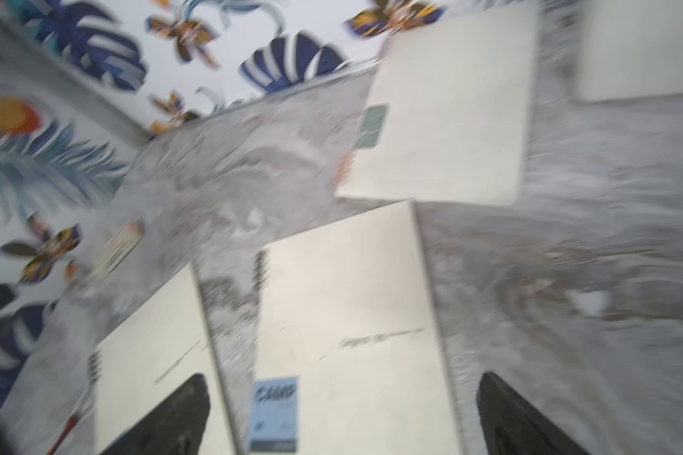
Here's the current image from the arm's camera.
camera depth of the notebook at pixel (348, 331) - 25.7 centimetres
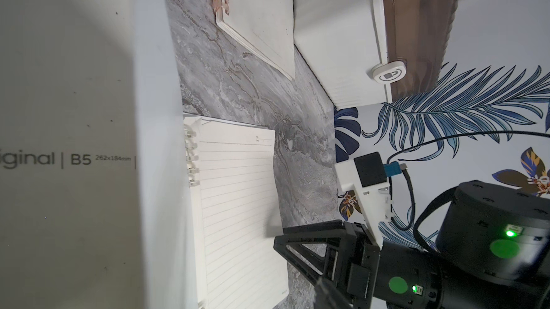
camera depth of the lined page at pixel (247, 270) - 23.7 centimetres
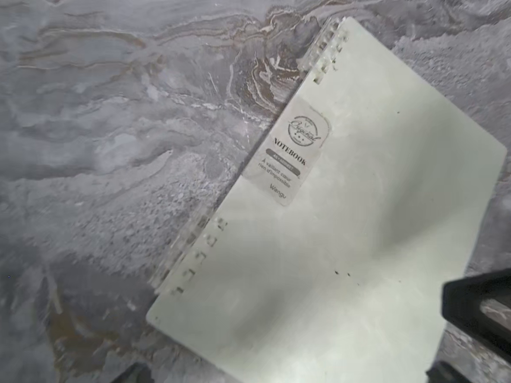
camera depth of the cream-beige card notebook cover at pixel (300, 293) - 16.3 centimetres
